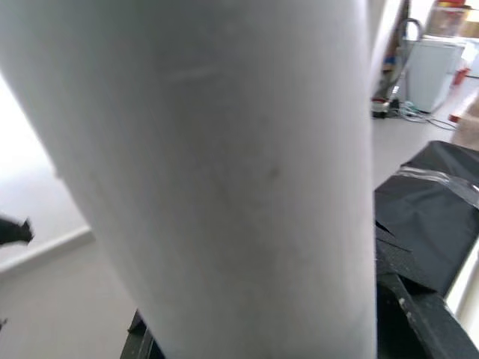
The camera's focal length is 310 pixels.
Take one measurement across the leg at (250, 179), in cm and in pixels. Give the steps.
Real size ~ 5.9 cm
Edge pixels: (63, 179), (371, 179)
Size in pixels = 371 - 63 = 308 px
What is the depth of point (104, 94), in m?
0.046
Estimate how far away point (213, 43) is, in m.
0.045
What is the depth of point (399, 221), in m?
0.410
